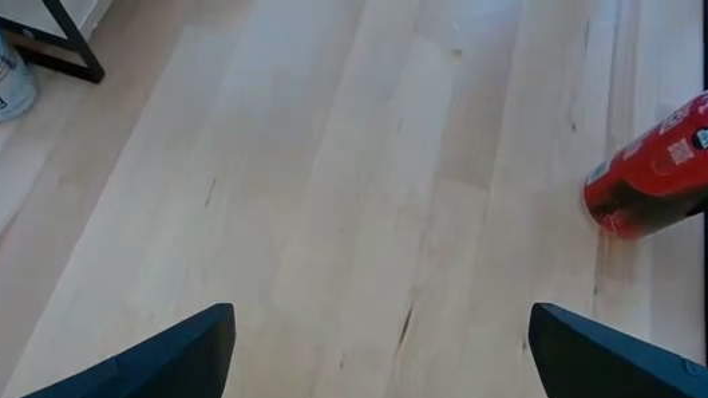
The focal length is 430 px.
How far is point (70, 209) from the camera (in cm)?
30.7
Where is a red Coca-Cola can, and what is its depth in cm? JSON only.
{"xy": [688, 165], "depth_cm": 26.0}
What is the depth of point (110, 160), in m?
0.322
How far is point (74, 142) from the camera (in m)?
0.322
